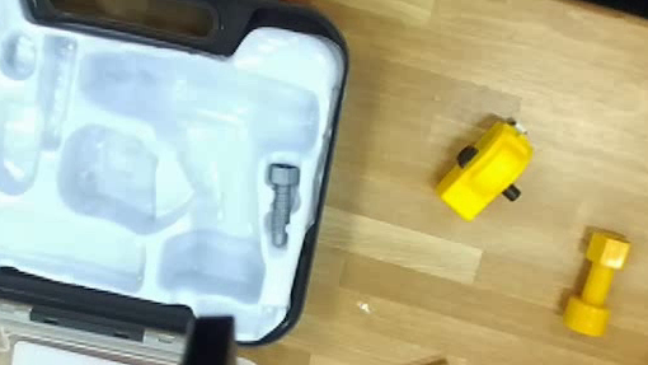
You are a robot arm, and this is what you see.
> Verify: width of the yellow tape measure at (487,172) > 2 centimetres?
yes
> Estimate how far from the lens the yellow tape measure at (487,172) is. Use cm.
That's 59.2 centimetres.
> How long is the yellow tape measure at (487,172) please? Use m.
It's 0.065 metres long.
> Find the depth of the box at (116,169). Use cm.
It's roughly 61.2 centimetres from the lens.
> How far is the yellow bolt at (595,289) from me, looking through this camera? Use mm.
It's 629 millimetres away.
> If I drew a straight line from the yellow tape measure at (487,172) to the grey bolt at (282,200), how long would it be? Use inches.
They're about 5.2 inches apart.
